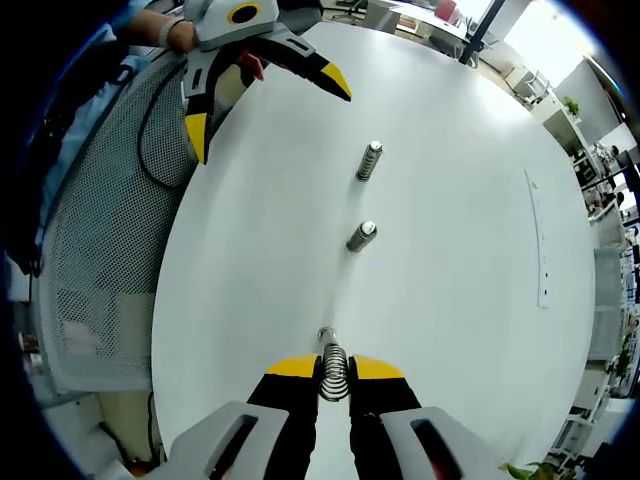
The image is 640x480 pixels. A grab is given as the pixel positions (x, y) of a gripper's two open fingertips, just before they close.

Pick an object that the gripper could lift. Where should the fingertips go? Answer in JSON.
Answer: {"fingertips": [[339, 245], [379, 231]]}

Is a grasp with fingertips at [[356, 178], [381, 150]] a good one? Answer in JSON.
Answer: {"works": true}

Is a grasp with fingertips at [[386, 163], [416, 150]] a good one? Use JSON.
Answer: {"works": false, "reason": "misses"}

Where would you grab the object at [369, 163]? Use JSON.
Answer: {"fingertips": [[351, 156], [384, 171]]}

